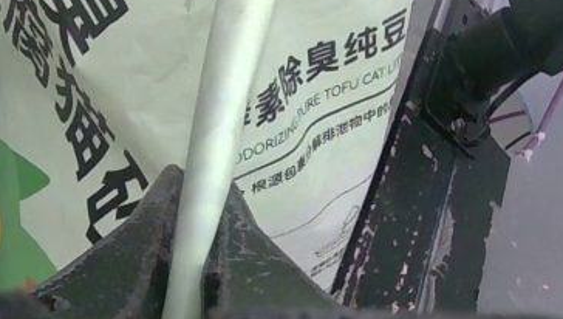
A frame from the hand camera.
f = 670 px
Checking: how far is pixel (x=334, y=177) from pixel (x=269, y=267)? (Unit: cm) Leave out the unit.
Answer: 12.1
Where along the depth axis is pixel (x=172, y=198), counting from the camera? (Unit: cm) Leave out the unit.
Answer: 12.1
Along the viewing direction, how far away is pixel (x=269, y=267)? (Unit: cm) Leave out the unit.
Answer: 9.2
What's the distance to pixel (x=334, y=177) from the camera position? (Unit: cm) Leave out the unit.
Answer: 21.1
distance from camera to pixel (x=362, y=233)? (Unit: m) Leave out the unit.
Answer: 0.477
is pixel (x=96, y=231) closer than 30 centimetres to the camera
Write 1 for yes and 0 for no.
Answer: 1
